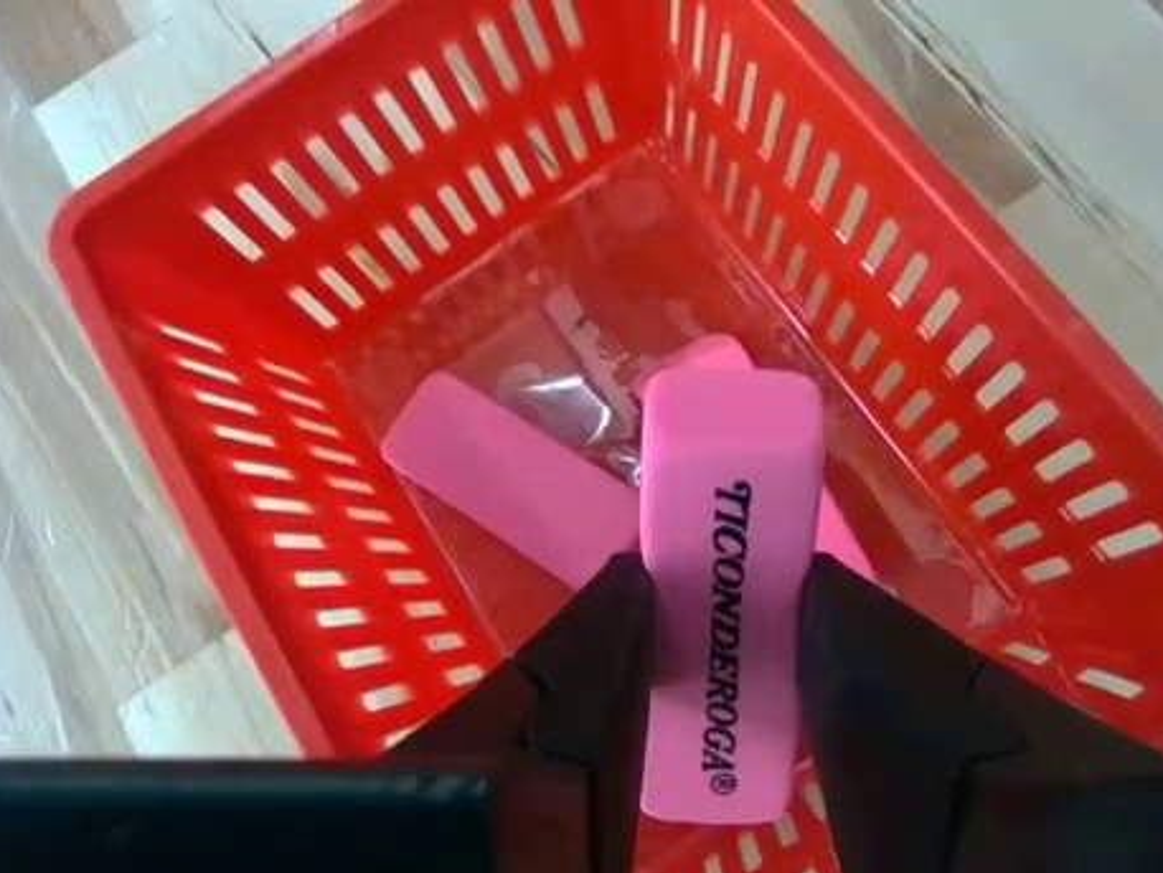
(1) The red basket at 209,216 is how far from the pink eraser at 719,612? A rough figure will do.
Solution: About 4 inches.
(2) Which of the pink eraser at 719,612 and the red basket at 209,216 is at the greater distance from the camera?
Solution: The red basket.
